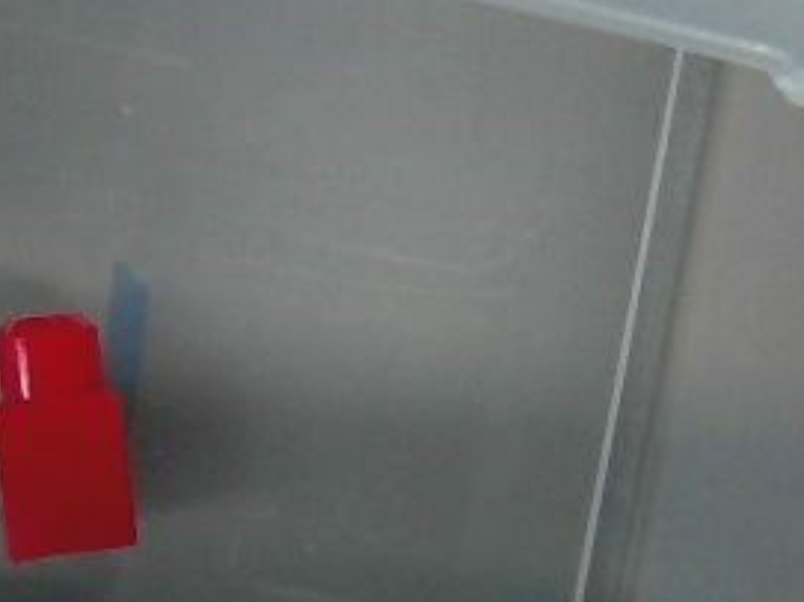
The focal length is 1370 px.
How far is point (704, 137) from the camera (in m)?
0.381
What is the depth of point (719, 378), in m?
0.386
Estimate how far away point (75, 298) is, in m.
0.355
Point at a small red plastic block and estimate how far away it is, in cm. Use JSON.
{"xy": [63, 473], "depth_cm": 32.3}
